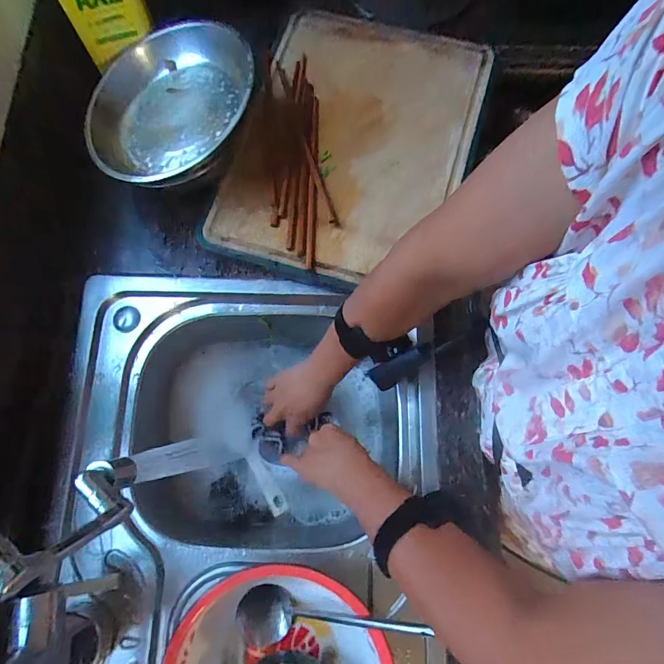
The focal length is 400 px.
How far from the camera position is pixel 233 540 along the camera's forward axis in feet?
1.661

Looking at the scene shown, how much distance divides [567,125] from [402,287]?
0.152 m

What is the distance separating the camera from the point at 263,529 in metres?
0.523

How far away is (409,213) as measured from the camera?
19.68 inches

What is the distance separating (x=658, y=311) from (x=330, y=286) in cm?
33.4

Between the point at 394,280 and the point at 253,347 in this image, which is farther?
the point at 253,347

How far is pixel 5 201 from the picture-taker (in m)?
0.427

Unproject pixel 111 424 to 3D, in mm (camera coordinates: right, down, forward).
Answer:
(-262, 111, 451)

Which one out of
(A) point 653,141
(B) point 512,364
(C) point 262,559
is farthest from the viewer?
(C) point 262,559

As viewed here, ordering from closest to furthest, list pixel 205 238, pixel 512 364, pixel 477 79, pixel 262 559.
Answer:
pixel 512 364 < pixel 262 559 < pixel 205 238 < pixel 477 79

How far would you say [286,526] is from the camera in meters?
0.529

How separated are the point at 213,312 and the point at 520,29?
0.724m

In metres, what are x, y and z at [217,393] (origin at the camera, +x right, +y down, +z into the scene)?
(-0.168, 0.090, 0.563)

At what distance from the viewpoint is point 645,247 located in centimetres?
19.7

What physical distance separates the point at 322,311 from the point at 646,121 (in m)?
0.361

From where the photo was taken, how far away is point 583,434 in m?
0.241

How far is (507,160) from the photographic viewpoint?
0.896 feet

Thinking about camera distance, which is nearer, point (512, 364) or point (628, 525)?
point (628, 525)

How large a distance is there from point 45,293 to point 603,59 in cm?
55.7

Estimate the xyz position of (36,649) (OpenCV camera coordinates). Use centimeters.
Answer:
(-25.2, 27.0, 30.7)

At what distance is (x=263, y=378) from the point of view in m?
0.597

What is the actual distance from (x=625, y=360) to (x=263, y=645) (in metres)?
0.415

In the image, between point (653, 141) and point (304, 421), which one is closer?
point (653, 141)
